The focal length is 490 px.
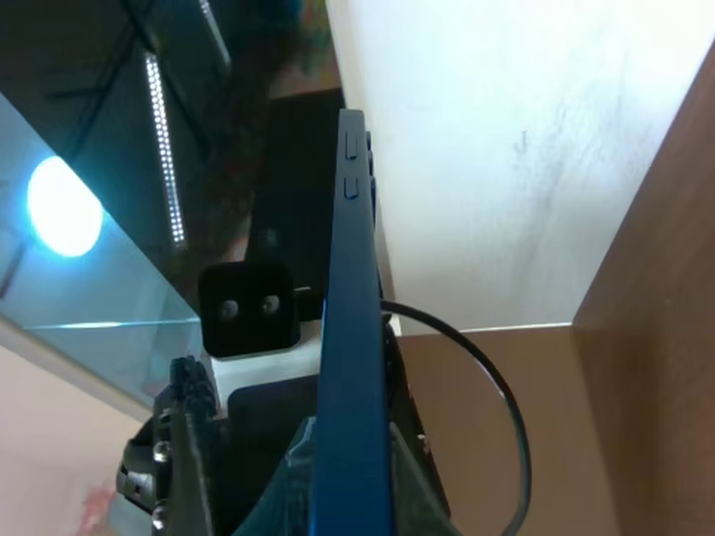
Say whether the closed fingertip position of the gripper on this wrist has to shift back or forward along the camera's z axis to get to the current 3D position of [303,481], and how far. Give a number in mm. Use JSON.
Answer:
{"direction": "back", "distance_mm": 27}

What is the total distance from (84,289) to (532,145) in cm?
98.2

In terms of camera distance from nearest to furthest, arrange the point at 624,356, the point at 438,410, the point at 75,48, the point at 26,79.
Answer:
1. the point at 75,48
2. the point at 26,79
3. the point at 624,356
4. the point at 438,410

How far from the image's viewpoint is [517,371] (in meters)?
0.972

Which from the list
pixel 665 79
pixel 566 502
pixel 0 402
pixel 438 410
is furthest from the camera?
pixel 0 402

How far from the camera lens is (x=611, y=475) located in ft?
2.676

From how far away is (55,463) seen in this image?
2.305 meters

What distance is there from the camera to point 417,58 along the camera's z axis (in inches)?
20.46

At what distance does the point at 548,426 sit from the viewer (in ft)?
2.968

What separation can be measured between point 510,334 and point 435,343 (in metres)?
0.157

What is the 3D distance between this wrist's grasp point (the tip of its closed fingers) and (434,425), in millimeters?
902

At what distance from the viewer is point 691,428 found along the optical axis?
56.1 centimetres

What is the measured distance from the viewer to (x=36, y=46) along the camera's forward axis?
58.2cm

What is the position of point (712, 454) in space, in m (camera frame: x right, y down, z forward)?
(0.390, 0.205, 0.523)

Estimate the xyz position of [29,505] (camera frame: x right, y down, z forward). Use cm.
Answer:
(-149.3, 108.1, 219.1)

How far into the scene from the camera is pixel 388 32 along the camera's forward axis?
1.630 ft

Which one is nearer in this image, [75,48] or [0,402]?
[75,48]

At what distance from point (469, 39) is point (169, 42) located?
1.145 ft

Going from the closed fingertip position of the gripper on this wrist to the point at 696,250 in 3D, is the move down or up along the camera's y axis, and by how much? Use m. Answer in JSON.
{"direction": "up", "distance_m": 0.054}

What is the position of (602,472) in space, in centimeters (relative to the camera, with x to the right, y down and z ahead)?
(43.3, 36.1, 84.4)

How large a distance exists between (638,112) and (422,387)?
2.071 feet

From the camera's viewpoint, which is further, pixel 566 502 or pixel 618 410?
pixel 566 502

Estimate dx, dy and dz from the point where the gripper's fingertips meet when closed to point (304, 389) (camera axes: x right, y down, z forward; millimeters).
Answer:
(-22, 15, 104)

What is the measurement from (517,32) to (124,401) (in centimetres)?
166.7

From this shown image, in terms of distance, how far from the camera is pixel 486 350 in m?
1.005

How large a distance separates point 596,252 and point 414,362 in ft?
1.368
